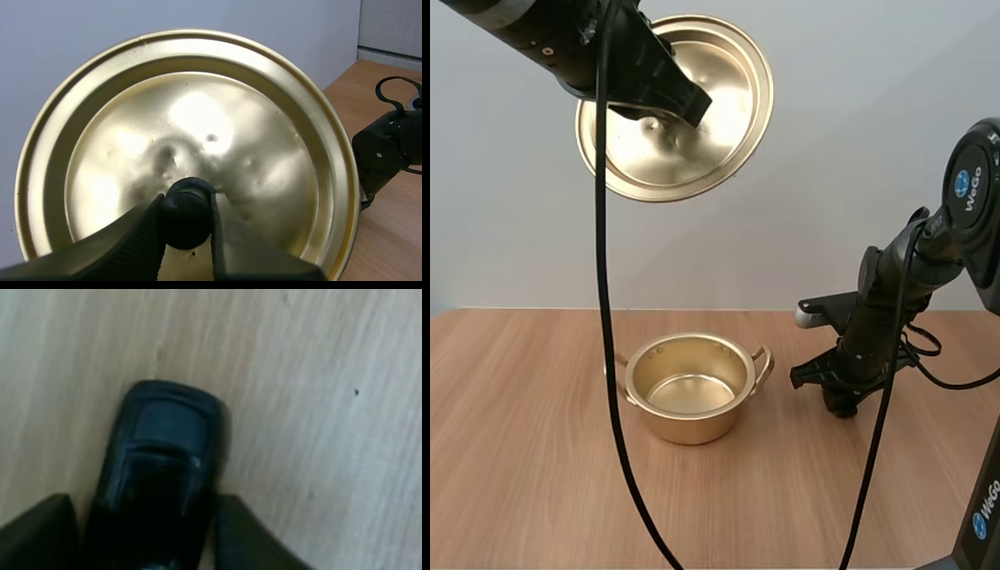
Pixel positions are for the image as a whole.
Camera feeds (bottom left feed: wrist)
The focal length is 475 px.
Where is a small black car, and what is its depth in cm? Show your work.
Location: (155, 479)
Edge pixels: (91, 504), (205, 534)
Size in the image = √((205 - 91)² + (534 - 504)²) = 118 px
Actual size ≈ 2.7 cm
Distance from the camera = focal length · actual size / size in the image = 475 · 2.7 / 118 = 10.9 cm
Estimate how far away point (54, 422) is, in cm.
12.5
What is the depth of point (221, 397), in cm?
12.6
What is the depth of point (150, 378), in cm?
12.5
